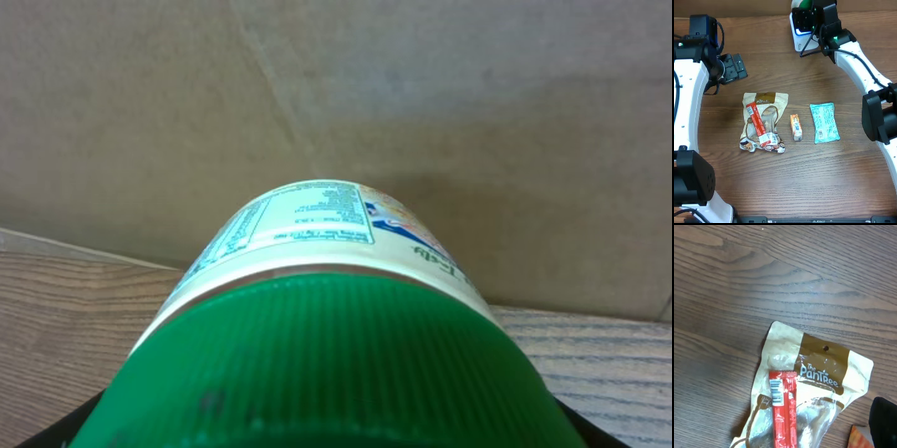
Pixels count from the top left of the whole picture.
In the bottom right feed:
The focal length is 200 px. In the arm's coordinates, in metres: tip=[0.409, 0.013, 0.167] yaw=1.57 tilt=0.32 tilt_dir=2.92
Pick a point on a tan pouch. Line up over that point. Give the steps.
Tan pouch: at (828, 367)
Spot straight below the gripper: (750, 344)
Offset right in the picture ≈ 0.098 m
Offset up in the picture ≈ -0.027 m
Picture right, in the arm's axes = (cos(yaw), sin(yaw)) = (cos(1.57), sin(1.57)) = (0.001, 1.000)
Picture up, in the arm's axes = (-sin(yaw), cos(yaw)) = (-1.000, 0.001)
Move = offset right × picture right + offset up × picture up = 0.098 × (0.001, 1.000) + (-0.027) × (-1.000, 0.001) = (0.027, 0.098) m
Goal = tip + move = (0.409, 0.013) + (0.027, 0.098) = (0.436, 0.111) m
Distance to move = √(0.027² + 0.098²) = 0.102 m
Lined up before the move (within 0.02 m)? 0.102 ≥ 0.02, so no
